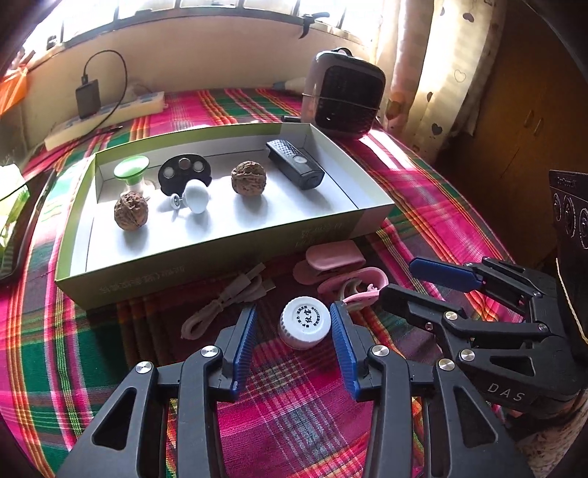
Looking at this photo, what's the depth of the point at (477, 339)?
74 millimetres

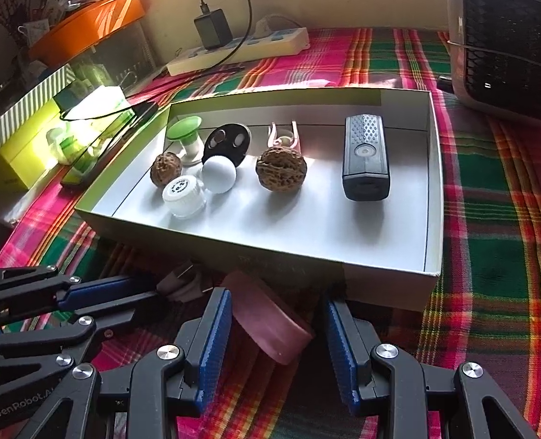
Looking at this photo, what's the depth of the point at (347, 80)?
283 millimetres

